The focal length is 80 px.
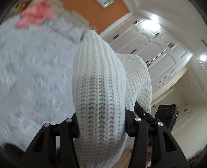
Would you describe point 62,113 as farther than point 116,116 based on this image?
Yes

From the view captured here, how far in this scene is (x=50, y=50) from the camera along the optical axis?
0.689 meters

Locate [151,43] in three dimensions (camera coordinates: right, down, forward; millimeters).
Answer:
(1169, -996, 1475)

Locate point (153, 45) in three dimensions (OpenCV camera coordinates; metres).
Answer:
(1.186, -0.905, 1.443)

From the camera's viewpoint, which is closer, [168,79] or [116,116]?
[116,116]

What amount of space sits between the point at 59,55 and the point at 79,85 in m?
0.907

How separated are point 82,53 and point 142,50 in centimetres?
190.8

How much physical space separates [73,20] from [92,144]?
6.661 ft

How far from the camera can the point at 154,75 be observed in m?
1.371

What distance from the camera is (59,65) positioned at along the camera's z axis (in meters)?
0.701

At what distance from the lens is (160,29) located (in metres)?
1.297

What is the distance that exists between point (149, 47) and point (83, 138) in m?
2.033

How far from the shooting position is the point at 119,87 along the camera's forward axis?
0.096m

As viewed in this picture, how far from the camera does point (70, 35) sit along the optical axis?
4.061ft

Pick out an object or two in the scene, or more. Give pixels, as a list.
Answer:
- bed (32,72)

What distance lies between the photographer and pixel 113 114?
0.263 feet

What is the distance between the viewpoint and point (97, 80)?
88 millimetres

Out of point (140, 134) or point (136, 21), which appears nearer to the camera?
point (140, 134)
